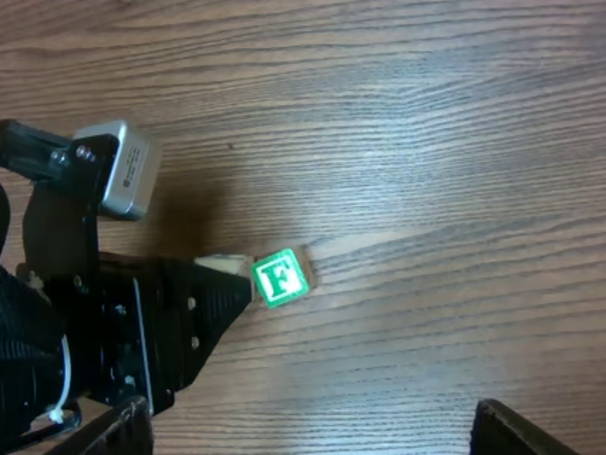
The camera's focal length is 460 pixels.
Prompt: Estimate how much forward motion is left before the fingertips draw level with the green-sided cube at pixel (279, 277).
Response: about 18.3 centimetres

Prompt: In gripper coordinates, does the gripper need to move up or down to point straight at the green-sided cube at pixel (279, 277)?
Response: down

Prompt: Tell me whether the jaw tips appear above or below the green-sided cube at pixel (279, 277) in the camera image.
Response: below

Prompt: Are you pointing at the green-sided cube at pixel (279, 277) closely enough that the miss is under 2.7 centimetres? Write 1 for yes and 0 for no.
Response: 0

